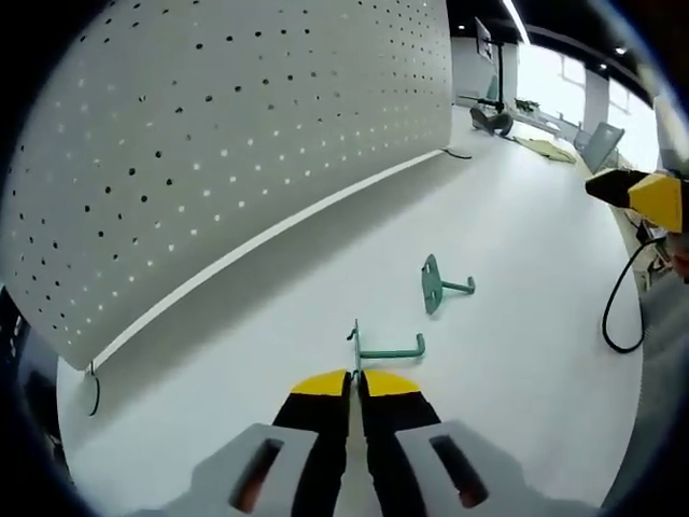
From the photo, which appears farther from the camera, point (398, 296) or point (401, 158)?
point (401, 158)

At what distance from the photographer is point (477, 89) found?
287.4 centimetres

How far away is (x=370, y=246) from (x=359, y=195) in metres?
0.099

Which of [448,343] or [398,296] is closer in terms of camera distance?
[448,343]

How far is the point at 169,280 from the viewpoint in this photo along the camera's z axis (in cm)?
16.4

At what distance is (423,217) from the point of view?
0.757ft

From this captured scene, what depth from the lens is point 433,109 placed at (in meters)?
0.309

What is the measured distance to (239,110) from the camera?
0.458ft

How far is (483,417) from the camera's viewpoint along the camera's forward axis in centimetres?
9.1

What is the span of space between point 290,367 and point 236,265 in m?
0.122

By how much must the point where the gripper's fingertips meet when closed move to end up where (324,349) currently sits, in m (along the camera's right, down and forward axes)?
(-0.014, 0.004, 0.013)

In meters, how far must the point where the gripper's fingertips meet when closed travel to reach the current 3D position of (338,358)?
0.012

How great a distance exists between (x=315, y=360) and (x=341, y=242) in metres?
0.113

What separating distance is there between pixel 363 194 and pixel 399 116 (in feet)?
0.436

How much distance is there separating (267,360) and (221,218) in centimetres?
13.1

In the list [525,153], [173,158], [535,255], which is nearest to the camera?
[173,158]

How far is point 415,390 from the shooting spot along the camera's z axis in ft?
0.262

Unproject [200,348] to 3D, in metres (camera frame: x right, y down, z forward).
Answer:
(-0.115, 0.065, 0.139)

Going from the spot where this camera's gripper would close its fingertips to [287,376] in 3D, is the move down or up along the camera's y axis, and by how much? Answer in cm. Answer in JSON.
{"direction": "down", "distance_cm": 1.9}

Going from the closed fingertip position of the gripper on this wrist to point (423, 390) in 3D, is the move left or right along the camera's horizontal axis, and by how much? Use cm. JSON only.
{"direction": "right", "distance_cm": 4.5}

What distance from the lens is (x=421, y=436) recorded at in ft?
0.168

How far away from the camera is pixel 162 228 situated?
0.141m

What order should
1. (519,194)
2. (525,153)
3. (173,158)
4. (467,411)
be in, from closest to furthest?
(467,411) → (173,158) → (519,194) → (525,153)

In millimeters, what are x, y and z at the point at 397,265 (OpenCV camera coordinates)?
(39, 1, 184)

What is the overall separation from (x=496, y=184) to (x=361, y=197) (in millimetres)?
218

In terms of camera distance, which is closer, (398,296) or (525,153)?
(398,296)

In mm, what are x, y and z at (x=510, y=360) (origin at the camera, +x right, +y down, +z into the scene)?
(106, 63, 112)
